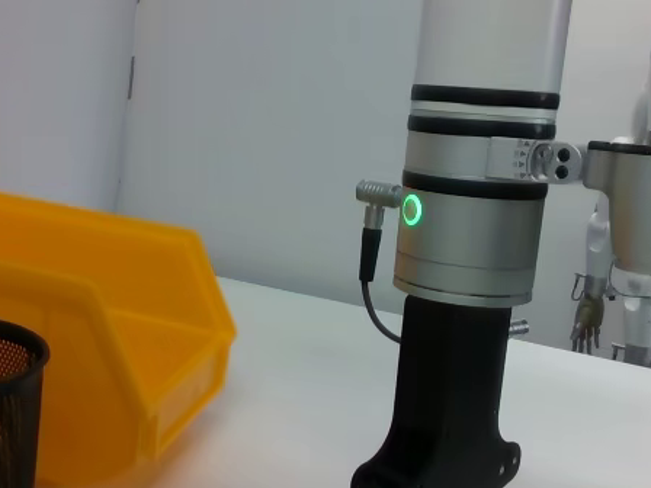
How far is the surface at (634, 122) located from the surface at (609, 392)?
The surface at (634, 122) and the surface at (609, 392) sit about 167.5cm from each other.
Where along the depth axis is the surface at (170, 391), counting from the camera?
The range from the camera to the surface at (170, 391) is 45.9cm.
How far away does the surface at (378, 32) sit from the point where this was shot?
The z-distance from the camera to the surface at (378, 32) is 85.0cm.
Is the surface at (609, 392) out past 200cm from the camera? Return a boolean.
false
